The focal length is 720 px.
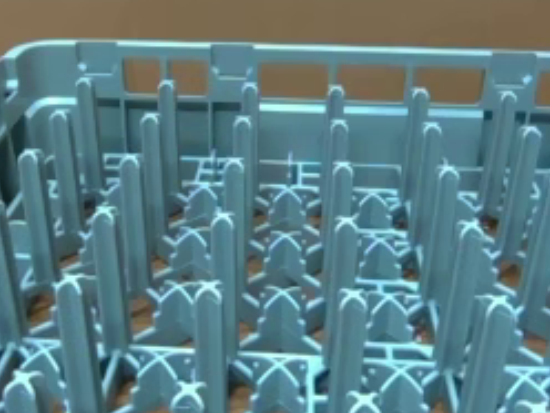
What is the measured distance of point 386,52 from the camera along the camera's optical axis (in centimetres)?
47.2

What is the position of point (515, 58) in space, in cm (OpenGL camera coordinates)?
(15.3, 9.4, -46.5)

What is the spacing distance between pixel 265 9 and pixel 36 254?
0.286 meters

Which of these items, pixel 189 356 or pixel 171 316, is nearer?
pixel 189 356

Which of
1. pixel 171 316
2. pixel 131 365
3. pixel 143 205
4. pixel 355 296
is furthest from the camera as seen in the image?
pixel 143 205

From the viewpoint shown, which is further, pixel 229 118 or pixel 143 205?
pixel 229 118

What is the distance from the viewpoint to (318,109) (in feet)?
1.609

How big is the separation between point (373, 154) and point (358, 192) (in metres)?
0.029

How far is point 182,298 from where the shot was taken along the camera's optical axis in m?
0.378

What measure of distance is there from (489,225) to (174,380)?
0.250 metres

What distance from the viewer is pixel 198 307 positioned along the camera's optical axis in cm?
28.6

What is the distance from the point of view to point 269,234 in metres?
0.446

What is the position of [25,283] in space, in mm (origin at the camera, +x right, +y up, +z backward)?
(-135, -41, -383)

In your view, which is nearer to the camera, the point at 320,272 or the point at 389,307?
the point at 389,307

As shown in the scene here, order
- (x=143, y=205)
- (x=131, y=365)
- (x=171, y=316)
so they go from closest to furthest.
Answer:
(x=131, y=365) → (x=171, y=316) → (x=143, y=205)

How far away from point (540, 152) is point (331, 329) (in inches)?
8.66

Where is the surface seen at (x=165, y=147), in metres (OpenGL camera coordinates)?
(-0.075, 0.040, -0.489)

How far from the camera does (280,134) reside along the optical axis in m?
0.496

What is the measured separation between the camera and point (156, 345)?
1.219ft

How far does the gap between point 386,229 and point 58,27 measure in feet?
1.056

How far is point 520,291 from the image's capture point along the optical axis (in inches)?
15.68

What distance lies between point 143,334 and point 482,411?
0.573 feet

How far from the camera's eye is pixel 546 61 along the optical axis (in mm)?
463
